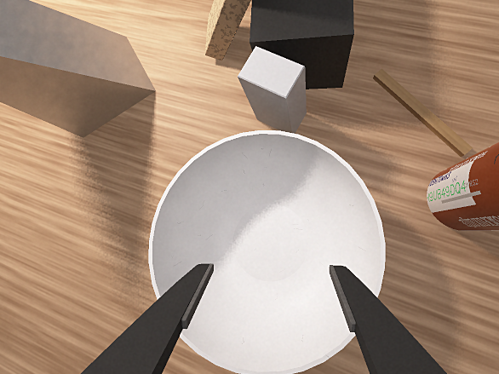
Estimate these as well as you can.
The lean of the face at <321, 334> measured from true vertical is 26 deg.
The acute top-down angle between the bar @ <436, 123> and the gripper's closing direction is 50 deg.
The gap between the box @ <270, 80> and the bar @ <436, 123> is 0.074 m.
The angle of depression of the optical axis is 73 deg.
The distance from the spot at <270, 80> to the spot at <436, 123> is 0.158 m.
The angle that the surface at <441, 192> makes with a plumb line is 1 deg.
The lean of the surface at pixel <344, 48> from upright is 0 deg.
